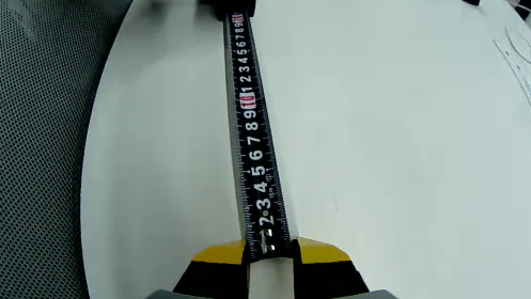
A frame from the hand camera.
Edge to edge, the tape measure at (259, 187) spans 2.5 centimeters.
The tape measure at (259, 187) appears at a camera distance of 12.8 centimeters.
